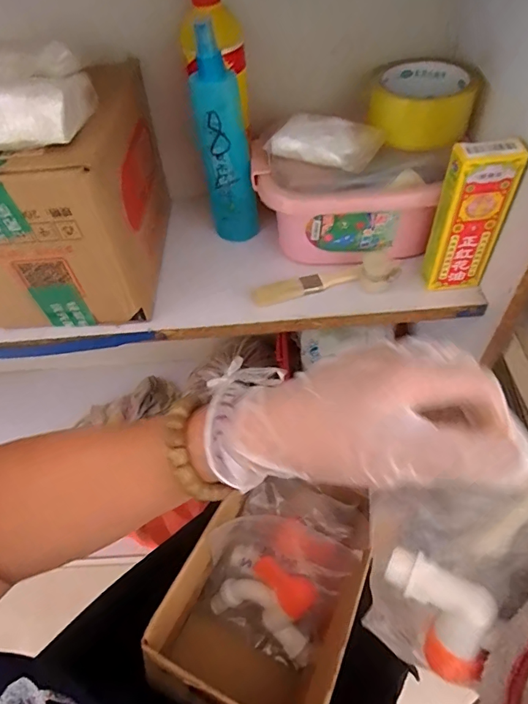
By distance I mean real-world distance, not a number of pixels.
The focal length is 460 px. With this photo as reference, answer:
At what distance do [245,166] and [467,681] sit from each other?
1.420ft

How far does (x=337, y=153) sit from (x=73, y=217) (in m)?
0.225

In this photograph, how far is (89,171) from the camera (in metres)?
0.326

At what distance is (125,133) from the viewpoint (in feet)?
1.265

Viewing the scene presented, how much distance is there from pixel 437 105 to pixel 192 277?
29.1cm

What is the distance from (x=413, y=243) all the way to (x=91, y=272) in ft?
1.018

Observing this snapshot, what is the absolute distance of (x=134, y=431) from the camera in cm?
25.1

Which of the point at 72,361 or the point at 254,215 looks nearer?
the point at 254,215

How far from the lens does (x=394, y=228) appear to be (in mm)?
445

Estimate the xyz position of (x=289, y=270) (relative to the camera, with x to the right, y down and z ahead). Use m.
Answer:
(0.028, -0.088, 0.502)

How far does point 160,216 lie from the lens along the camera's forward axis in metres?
0.486

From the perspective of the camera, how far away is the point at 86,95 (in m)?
0.362

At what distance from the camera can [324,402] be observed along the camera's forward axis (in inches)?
8.63

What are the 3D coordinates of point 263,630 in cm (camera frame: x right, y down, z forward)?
(-0.1, 25.2, 41.1)

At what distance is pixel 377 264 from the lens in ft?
1.418

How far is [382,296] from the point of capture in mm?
460

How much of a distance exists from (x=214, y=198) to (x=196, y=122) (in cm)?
7.8

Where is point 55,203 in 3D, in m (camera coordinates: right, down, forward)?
(-0.155, -0.110, 0.340)

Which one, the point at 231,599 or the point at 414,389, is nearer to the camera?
the point at 414,389

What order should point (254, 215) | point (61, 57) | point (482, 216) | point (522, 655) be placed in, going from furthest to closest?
point (254, 215)
point (482, 216)
point (61, 57)
point (522, 655)

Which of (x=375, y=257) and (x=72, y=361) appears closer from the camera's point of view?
(x=375, y=257)

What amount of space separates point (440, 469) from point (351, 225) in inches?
11.62

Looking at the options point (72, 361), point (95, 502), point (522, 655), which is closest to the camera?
point (522, 655)
